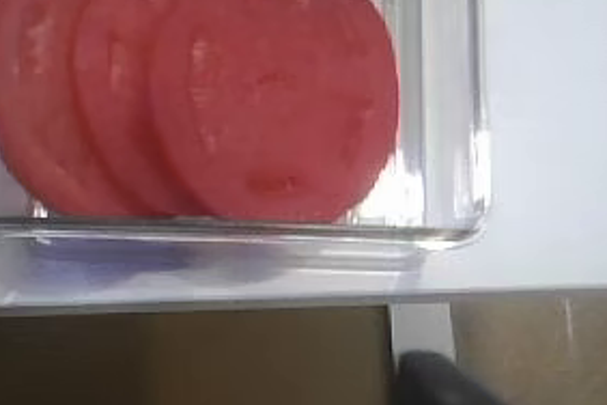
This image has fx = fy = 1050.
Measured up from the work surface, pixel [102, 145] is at 0.044 m.
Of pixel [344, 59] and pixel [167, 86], pixel [167, 86] is higher.
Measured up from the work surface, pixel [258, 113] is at 0.031 m.
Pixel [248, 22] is 0.036 m above the work surface.
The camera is 0.307 m above the work surface.
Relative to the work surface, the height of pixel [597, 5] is 0.000 m.
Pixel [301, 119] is 0.023 m above the work surface.
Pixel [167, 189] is 0.038 m above the work surface.
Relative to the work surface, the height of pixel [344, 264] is 0.000 m.
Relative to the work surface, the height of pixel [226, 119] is 0.037 m.
